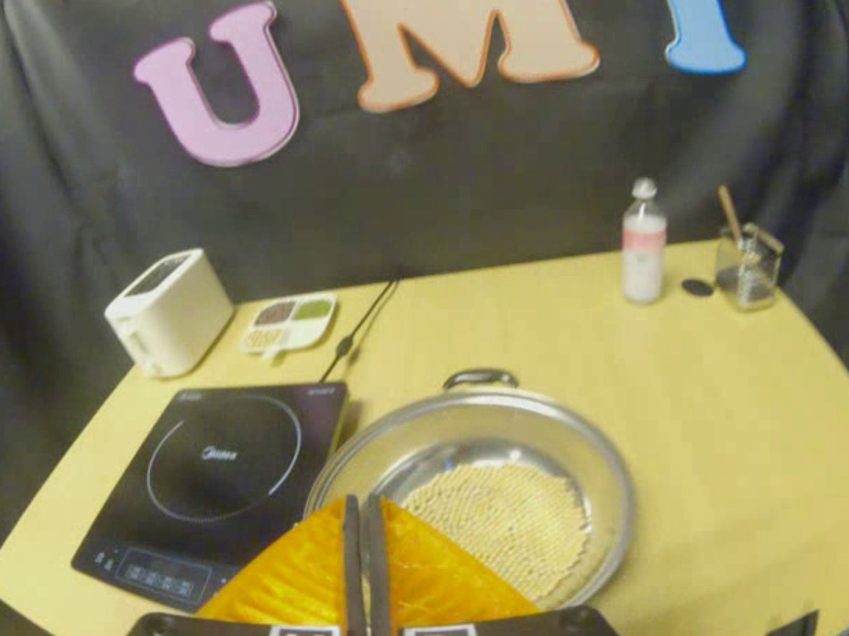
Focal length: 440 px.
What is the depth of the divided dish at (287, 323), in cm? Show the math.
Real size ≈ 15.9 cm
Edges: (243, 335), (333, 314)
Size in the image = sqrt((333 - 243)^2 + (335 - 314)^2) = 92 px
Distance from the camera = focal length * real size / size in the image = 440 * 15.9 / 92 = 76.0 cm
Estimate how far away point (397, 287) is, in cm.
77.6
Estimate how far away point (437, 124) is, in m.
0.624
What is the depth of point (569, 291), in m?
0.630
